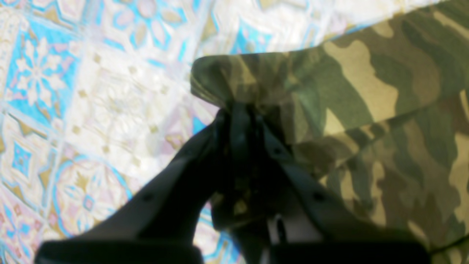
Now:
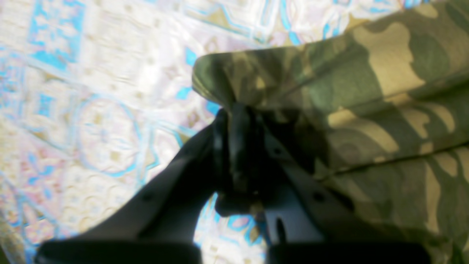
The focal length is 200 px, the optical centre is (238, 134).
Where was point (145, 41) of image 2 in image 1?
[138, 111]
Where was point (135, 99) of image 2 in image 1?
[124, 167]
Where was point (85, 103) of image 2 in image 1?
[66, 166]
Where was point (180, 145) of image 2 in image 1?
hidden
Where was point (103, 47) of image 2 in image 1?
[89, 110]
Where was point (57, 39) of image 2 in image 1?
[35, 94]
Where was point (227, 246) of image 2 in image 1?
out of view
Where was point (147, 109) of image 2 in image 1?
[138, 178]
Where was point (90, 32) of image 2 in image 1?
[75, 92]
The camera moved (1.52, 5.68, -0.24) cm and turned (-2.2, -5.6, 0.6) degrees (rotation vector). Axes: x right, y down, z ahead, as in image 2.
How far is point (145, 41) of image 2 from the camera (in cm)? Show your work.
Match in image 1: (138, 111)
Lens distortion: small
Corrected for the turn = (138, 111) rotated by (2.2, 5.6, -0.6) degrees = (161, 105)
Disparity in y = 105 - 41 = 64 px
Pixels from centre = 105 - 134 = -29 px
Depth = (focal length * move down - pixels from centre * move ahead) / disparity = (200 * 5.68 - (-29) * (-0.24)) / 64 = (1136 - 6.96) / 64 = 1129.04 / 64 = 17.6 cm
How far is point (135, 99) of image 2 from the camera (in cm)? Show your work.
Match in image 1: (124, 167)
Lens distortion: small
Corrected for the turn = (124, 167) rotated by (2.2, 5.6, -0.6) degrees = (149, 159)
Disparity in y = 159 - 99 = 60 px
Pixels from centre = 159 - 134 = 25 px
Depth = (focal length * move down - pixels from centre * move ahead) / disparity = (200 * 5.68 - 25 * (-0.24)) / 60 = (1136 - (-6)) / 60 = 1142 / 60 = 19.0 cm
